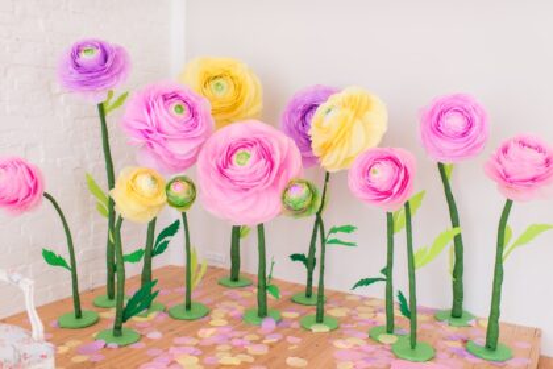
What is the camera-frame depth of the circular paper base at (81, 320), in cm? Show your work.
Opposite edges: (57, 323), (99, 316)
Actual size across the line of sight: about 23.3 cm
Apparent size = sqrt((99 - 57)^2 + (323 - 316)^2) = 43 px
Focal length: about 540 px
Depth = focal length * actual size / apparent size = 540 * 23.3 / 43 = 292.6 cm
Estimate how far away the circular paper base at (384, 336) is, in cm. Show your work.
Opposite edges: (368, 334), (404, 330)
Actual size across the line of sight: about 21.2 cm
Apparent size = sqrt((404 - 368)^2 + (334 - 330)^2) = 36 px
Depth = focal length * actual size / apparent size = 540 * 21.2 / 36 = 318.0 cm
